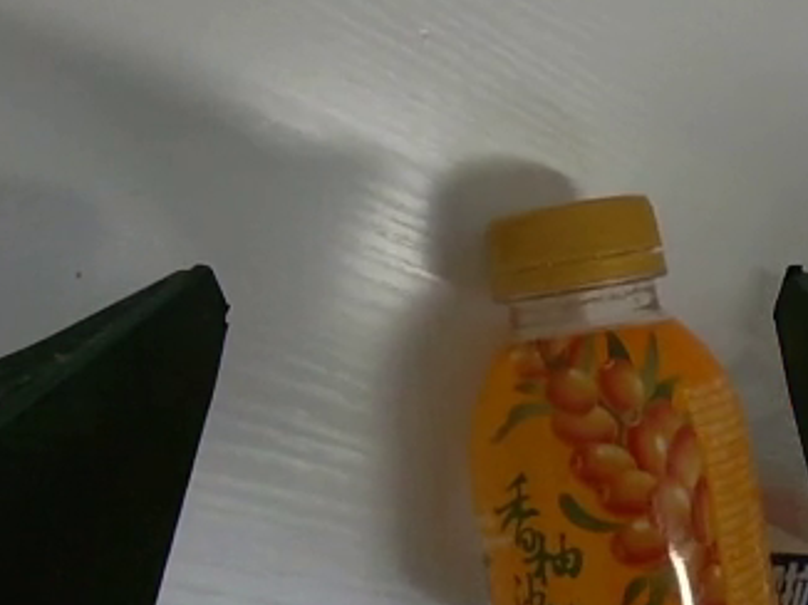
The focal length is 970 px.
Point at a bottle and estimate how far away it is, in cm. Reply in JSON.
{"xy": [610, 442], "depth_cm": 19.5}
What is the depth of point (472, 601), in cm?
24.4
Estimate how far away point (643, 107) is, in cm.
25.6
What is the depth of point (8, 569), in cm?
9.1
